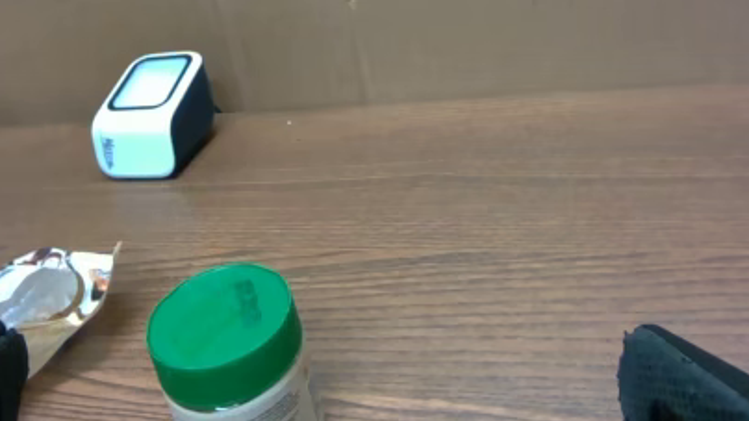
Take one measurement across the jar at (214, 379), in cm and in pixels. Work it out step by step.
Physical size: about 6.2 cm
Opposite edges: (163, 392), (307, 356)
Apparent size = sqrt((307 - 163)^2 + (392 - 356)^2) = 148 px
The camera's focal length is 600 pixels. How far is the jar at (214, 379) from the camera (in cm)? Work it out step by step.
Distance from the camera = focal length * physical size / apparent size = 600 * 6.2 / 148 = 25.1 cm
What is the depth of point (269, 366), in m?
0.247
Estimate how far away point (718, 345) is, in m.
0.303
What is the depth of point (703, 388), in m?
0.076
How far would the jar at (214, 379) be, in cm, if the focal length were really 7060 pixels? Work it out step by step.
Distance from the camera = focal length * physical size / apparent size = 7060 * 6.2 / 148 = 295.8 cm
